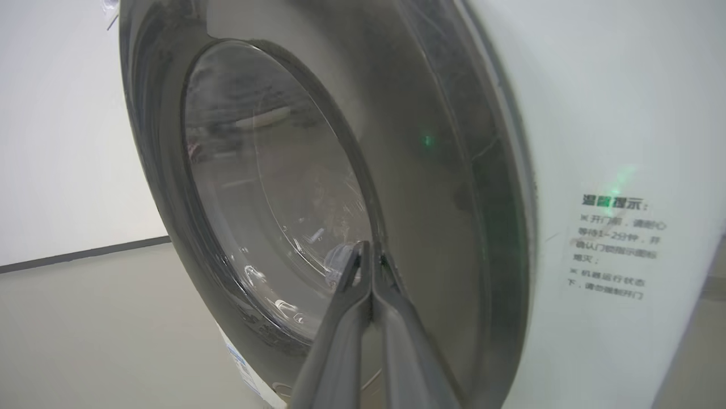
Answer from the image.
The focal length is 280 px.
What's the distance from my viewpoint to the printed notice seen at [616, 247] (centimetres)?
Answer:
9.8 cm
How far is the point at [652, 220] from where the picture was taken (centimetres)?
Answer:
8.9 cm
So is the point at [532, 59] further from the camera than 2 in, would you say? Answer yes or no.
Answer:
yes
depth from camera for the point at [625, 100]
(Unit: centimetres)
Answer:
8.4 cm
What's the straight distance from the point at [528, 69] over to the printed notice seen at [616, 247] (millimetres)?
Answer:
72 mm
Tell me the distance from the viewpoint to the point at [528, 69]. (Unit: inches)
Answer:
3.8 in
